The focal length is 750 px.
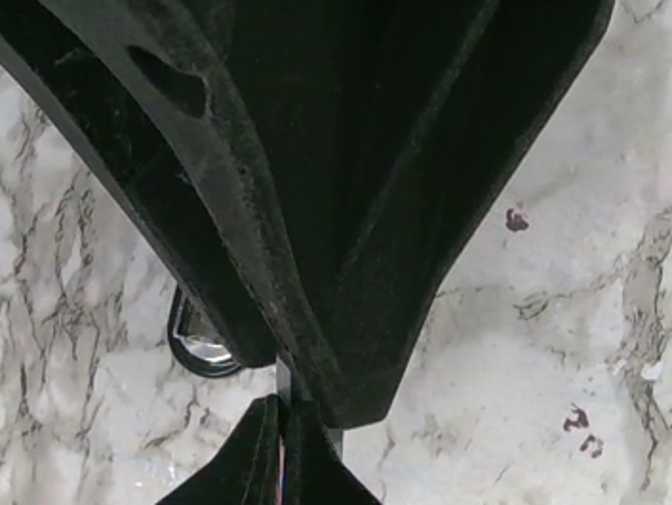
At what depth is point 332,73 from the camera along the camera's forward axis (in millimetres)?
95

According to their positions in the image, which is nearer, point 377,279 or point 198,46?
point 198,46

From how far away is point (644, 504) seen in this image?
27.7 cm

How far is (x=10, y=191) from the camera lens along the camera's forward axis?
0.30m

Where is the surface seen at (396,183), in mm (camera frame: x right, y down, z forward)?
(9, -10, 110)

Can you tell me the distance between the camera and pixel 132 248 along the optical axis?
0.29 metres

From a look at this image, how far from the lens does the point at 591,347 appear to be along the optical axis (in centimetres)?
28.3

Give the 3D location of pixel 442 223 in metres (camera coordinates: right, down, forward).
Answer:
(0.017, -0.004, 0.121)

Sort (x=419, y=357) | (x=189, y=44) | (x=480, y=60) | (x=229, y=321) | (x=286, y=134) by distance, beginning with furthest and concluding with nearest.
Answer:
(x=419, y=357)
(x=229, y=321)
(x=480, y=60)
(x=286, y=134)
(x=189, y=44)

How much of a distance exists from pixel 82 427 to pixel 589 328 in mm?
200

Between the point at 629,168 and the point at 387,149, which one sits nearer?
the point at 387,149

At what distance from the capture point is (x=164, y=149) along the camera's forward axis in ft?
0.38

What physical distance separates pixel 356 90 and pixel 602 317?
0.21 metres

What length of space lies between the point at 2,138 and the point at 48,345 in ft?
0.28

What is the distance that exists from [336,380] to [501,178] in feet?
0.13

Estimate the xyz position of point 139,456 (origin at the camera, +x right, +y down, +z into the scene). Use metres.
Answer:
(-0.077, 0.080, 0.285)

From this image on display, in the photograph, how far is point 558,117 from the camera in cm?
29.3

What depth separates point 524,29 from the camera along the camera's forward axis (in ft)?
0.36

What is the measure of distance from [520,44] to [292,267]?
4.7cm

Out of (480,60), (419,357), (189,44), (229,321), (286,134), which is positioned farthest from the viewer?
(419,357)

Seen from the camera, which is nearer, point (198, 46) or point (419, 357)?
point (198, 46)

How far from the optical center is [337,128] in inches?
3.90

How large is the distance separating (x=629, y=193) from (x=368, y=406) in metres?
0.20
